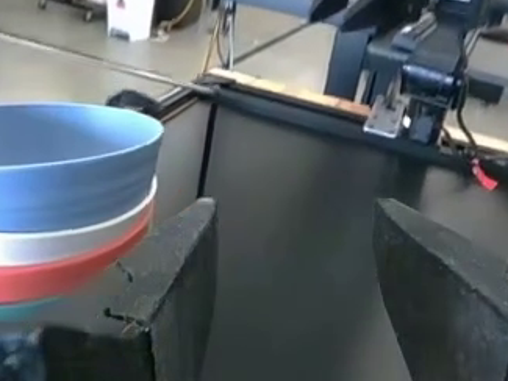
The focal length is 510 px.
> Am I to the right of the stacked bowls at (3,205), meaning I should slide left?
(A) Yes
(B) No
(A)
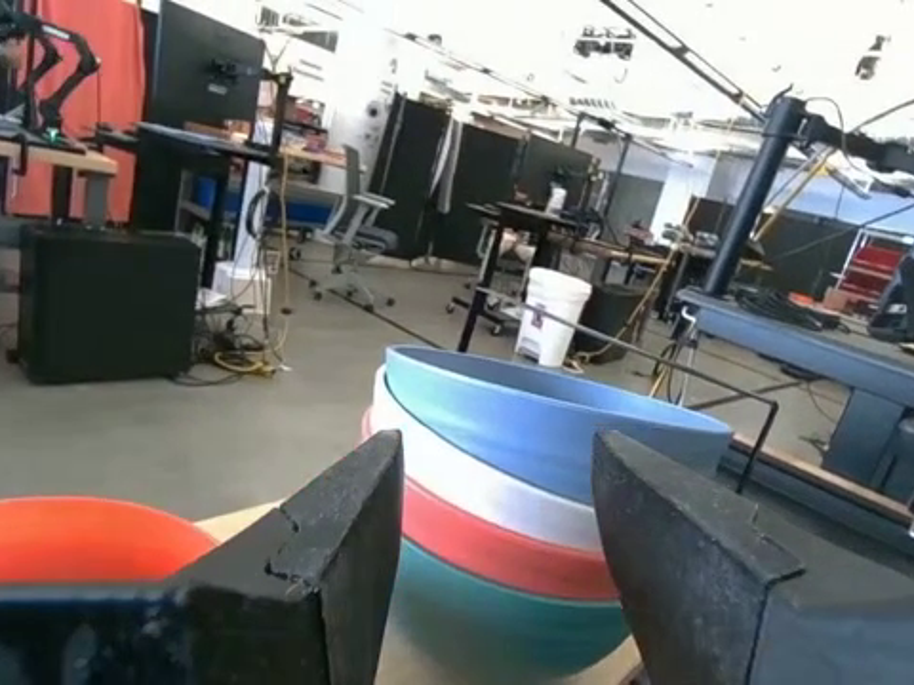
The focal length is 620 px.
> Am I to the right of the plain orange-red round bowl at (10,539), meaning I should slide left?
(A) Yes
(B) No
(A)
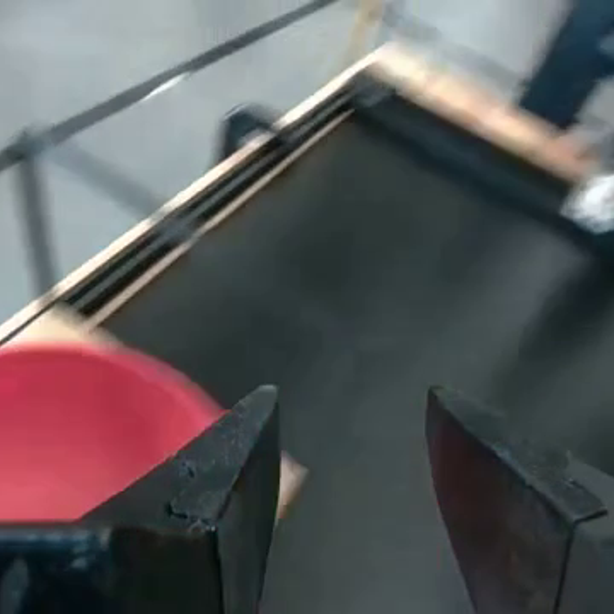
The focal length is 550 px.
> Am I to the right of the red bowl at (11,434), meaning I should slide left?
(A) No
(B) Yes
(B)
